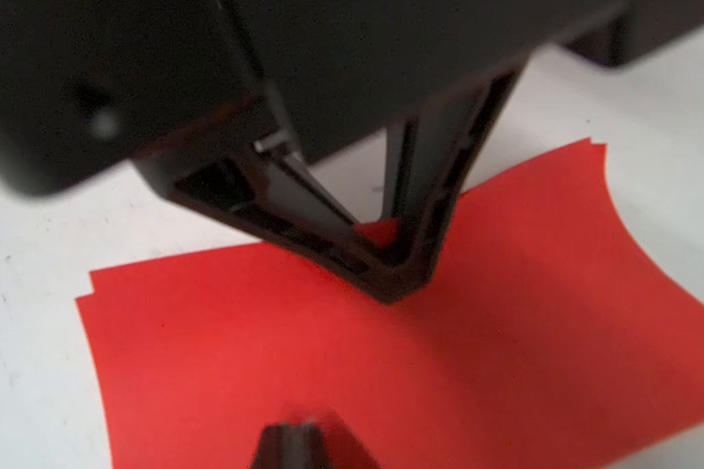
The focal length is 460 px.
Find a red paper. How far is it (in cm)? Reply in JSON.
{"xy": [550, 360], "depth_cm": 11.1}
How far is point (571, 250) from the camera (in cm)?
12.9
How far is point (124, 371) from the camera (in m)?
0.110
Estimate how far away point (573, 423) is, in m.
0.102
